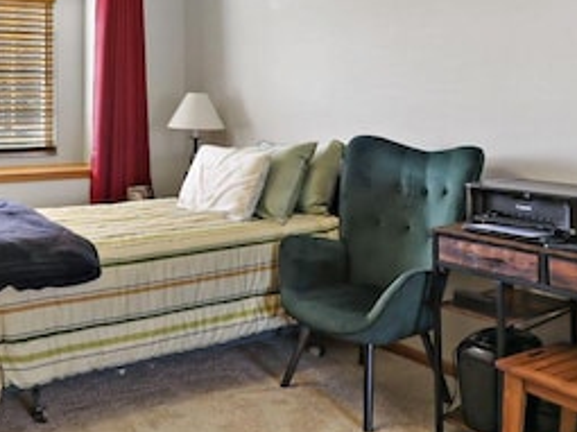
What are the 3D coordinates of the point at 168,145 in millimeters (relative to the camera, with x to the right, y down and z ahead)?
(-892, -518, 4995)

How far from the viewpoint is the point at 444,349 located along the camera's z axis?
3.56 m

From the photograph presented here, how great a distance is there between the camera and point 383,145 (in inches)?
130

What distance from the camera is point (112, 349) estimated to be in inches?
110

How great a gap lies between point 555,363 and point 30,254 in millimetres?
1849

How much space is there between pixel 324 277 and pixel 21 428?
144cm

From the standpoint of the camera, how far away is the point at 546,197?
102 inches

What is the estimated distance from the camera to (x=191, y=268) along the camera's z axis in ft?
9.97

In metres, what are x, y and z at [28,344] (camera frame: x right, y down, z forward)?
(-0.98, 0.48, 2.56)

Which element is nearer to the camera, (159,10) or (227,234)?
(227,234)

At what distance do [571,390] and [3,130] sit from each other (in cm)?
387

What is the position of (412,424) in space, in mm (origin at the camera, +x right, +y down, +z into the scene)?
(457, 791, 2975)

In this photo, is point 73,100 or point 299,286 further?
point 73,100

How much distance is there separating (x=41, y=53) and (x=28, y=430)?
119 inches

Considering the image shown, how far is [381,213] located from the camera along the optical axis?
3288 millimetres

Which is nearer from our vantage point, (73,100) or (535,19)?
(535,19)

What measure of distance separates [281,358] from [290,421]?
64 cm

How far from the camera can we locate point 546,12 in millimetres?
2962

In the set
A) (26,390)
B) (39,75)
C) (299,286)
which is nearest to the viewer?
(26,390)

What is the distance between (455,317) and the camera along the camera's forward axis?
3513 mm

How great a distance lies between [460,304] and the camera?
3074mm

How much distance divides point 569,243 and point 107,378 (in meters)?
1.96

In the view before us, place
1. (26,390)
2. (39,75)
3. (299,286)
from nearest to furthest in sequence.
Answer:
(26,390)
(299,286)
(39,75)
